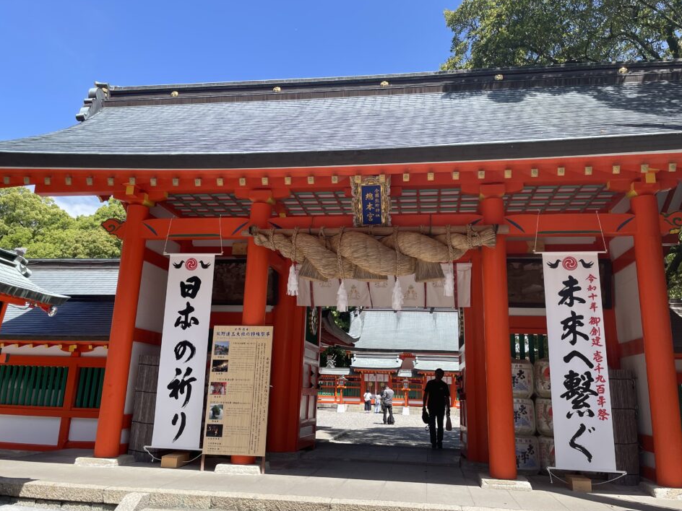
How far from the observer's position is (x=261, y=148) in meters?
6.57

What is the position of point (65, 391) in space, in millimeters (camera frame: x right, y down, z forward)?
(-4815, 2380, 8700)

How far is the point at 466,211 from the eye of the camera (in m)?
8.82

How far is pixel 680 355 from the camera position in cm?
709

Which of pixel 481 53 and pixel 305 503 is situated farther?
pixel 481 53

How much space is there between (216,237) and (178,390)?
2166mm

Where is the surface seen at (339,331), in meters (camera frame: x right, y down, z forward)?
(-0.05, 2.05, 13.33)

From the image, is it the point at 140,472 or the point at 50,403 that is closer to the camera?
the point at 140,472

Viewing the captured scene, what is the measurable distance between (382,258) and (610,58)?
1192cm

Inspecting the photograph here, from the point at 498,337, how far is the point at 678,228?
2809 mm

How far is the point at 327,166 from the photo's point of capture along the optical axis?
6016 mm

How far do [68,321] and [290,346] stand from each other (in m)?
4.12

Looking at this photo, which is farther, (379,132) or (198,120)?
(198,120)

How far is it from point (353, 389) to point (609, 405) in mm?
22013

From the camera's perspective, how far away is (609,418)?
5932 millimetres

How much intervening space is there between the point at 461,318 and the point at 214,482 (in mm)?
5507

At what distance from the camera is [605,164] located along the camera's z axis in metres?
5.78

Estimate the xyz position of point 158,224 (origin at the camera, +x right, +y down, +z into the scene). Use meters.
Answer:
(-2.62, -0.44, 7.16)

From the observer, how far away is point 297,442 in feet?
28.6

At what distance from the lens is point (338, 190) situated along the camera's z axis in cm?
769

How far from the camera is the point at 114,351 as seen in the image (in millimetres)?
6802

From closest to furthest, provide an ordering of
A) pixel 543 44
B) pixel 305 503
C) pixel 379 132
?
1. pixel 305 503
2. pixel 379 132
3. pixel 543 44

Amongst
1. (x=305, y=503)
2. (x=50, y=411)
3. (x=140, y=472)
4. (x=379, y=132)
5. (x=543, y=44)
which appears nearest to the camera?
(x=305, y=503)
